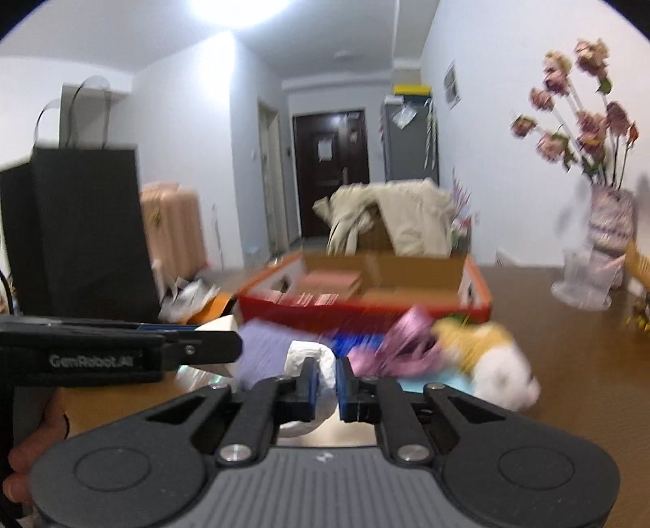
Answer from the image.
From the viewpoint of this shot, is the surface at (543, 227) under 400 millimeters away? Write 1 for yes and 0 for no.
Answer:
0
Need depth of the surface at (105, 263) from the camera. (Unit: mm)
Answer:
354 millimeters
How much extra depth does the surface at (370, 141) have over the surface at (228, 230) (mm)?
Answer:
1430 millimeters
